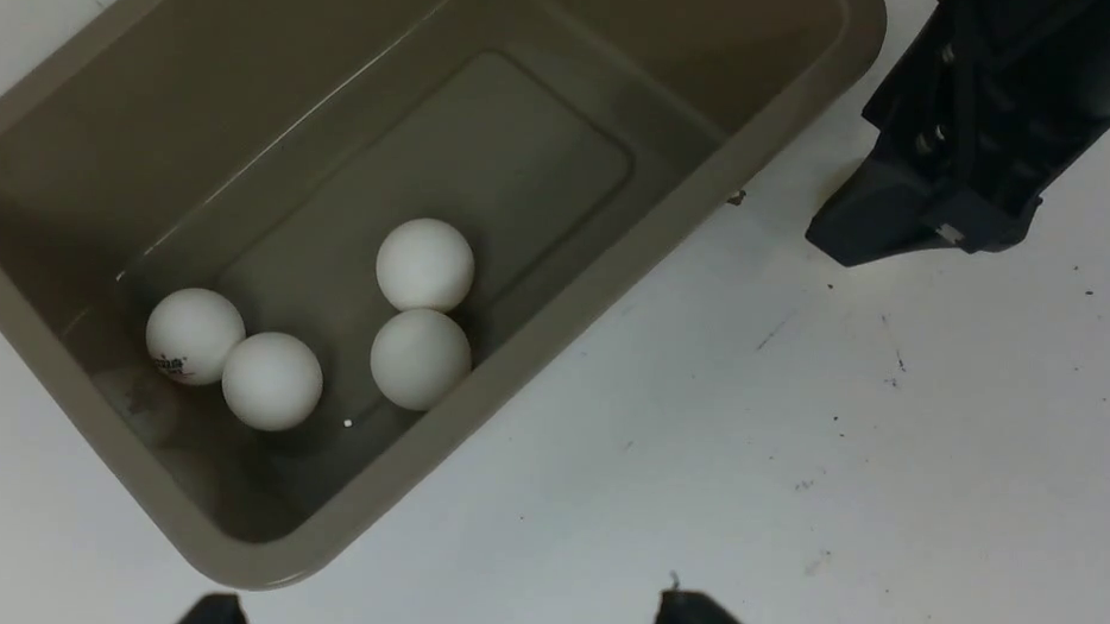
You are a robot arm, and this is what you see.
Question: Splitting the photo down the middle, which half would be safe to throw away if the plain ball at [273, 378] is needed, right or left?
Answer: Right.

Question: To get the plain ball at [273, 378] out of the picture by the shortest sideways route, do I slide it right or left?
Answer: Left.

